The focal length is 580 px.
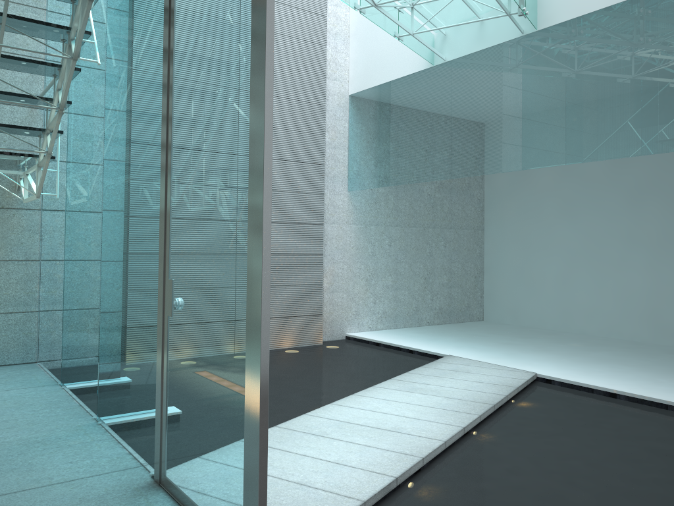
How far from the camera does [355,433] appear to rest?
2.95 m

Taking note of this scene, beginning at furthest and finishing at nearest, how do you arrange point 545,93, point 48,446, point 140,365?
point 545,93, point 48,446, point 140,365

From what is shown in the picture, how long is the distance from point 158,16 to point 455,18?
331 centimetres

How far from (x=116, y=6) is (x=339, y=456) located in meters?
2.47

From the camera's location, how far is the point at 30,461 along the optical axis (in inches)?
98.9

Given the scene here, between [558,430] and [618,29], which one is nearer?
[558,430]

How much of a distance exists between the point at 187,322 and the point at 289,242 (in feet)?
12.2

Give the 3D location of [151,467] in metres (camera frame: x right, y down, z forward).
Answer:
(-0.76, 0.96, 2.39)

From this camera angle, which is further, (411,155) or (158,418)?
(411,155)

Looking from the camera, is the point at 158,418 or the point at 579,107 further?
the point at 579,107

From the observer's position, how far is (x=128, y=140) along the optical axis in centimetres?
277

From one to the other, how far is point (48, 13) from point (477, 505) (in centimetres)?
462

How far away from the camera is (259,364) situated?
1653 mm

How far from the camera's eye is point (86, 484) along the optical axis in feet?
7.47

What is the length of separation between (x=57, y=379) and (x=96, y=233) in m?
1.36

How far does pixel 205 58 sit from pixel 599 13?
3.26 metres

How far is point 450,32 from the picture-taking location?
5.28 metres

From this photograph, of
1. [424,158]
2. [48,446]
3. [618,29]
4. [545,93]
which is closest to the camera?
[48,446]

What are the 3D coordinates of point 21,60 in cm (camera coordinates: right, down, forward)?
(-172, -94, 319)

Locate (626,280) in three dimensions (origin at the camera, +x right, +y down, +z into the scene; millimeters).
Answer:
(3096, 509, 6244)

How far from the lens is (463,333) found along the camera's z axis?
21.6 ft

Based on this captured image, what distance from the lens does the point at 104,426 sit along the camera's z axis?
2.98 meters

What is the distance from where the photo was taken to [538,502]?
7.56 feet
